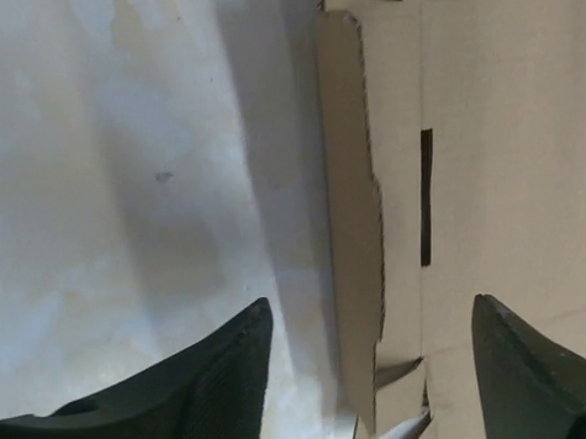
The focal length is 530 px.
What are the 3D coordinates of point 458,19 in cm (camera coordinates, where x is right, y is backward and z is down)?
(4.9, -15.2, -5.9)

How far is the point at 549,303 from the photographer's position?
202 millimetres

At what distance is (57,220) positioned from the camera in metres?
0.14

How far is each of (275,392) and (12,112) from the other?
11.1cm

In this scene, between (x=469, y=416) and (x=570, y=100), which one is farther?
(x=469, y=416)

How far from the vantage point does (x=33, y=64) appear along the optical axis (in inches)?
5.26

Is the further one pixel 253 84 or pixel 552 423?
pixel 253 84

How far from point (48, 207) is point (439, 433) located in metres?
0.17

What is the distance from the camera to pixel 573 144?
181 millimetres

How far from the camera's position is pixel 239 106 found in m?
0.15

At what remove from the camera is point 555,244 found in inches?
7.61

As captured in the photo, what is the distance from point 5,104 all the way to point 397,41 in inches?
3.88

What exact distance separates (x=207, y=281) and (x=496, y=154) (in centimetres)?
10.2

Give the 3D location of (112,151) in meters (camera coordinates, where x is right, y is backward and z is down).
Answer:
(-0.045, -0.144, -0.017)

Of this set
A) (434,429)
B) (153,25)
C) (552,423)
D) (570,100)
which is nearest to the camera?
(552,423)

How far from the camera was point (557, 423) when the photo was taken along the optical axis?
68 mm

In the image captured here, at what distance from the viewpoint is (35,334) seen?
0.480 feet

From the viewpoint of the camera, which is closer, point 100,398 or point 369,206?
point 100,398

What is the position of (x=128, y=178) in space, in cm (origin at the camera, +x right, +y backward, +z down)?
(-4.2, -14.7, -1.1)

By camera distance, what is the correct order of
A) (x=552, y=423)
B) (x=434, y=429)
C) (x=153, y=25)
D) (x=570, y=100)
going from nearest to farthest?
(x=552, y=423), (x=153, y=25), (x=570, y=100), (x=434, y=429)

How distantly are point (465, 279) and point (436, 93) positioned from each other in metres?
0.07

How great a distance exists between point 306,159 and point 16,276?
83 millimetres

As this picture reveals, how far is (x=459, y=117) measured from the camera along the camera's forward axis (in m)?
0.16
